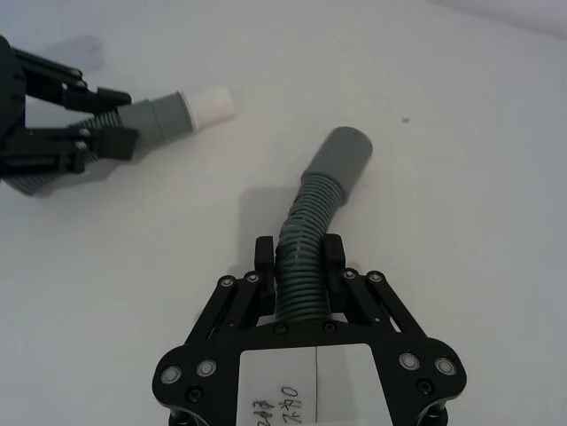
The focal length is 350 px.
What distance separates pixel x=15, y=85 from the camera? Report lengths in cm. The depth is 14.7 cm.
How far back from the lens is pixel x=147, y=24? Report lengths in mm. 258 mm, roughly.
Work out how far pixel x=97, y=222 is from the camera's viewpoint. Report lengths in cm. Looks like 17.8 cm.
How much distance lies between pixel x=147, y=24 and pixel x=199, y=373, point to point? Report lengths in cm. Around 25.7 cm, point to point.
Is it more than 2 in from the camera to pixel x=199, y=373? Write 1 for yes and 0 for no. 1
